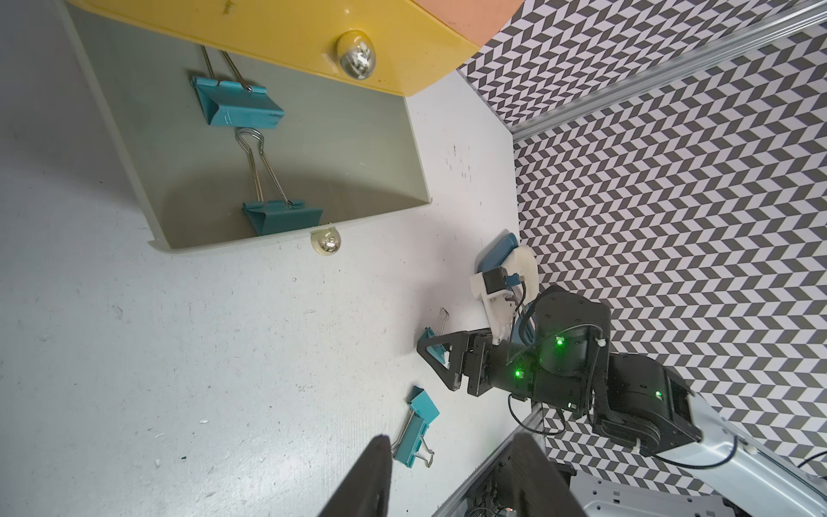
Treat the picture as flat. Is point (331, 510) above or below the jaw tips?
below
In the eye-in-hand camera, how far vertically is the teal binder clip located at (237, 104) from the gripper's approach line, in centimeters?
up 9.8 centimeters
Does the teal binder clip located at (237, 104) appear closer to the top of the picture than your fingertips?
yes
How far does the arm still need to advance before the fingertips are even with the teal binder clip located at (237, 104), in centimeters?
18.5 centimeters
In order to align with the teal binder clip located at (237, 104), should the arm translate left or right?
left
